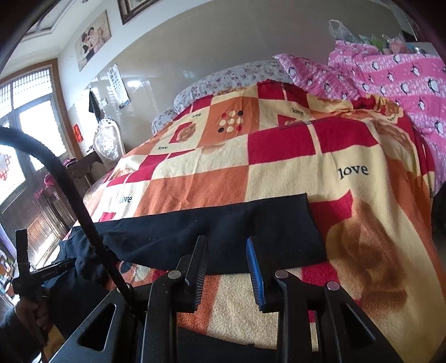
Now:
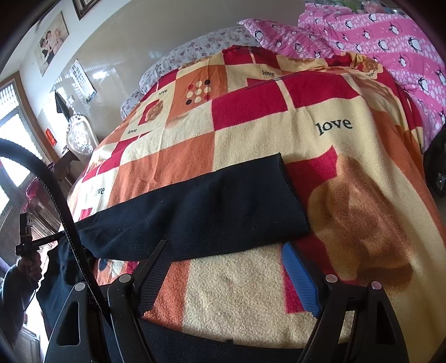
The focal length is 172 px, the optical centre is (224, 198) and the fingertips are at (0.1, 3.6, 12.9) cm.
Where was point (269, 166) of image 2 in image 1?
[297, 203]
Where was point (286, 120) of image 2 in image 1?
[314, 163]
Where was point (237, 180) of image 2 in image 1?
[268, 212]
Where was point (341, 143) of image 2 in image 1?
[358, 188]
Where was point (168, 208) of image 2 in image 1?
[201, 228]
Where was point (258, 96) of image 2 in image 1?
[290, 138]
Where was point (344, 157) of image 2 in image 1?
[358, 200]
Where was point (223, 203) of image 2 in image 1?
[255, 231]
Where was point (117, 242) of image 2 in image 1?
[147, 250]
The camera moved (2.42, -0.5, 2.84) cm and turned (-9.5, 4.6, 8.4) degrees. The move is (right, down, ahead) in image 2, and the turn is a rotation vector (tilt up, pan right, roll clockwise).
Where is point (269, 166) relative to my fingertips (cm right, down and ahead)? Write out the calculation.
Match in image 1: (297, 203)
Lens distortion: too large to triangulate
Estimated depth ~ 17.4 cm
Right of the camera ~ 4.8 cm
Down from the camera ~ -3.4 cm
From the fingertips = (right, down, depth) - fingertips = (4.8, -3.4, 17.4) - (0.1, 3.6, 12.9) = (4.7, -7.0, 4.5) cm
If I closed now, would that point be between the fingertips? no
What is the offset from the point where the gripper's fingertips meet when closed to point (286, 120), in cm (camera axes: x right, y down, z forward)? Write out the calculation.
Match in image 1: (314, 163)
Lens distortion: too large to triangulate
Estimated depth ~ 22.3 cm
Right of the camera ~ 9.2 cm
Down from the camera ~ -11.5 cm
From the fingertips = (right, down, depth) - fingertips = (9.2, -11.5, 22.3) - (0.1, 3.6, 12.9) = (9.1, -15.1, 9.4) cm
If I closed now, would that point be between the fingertips? no
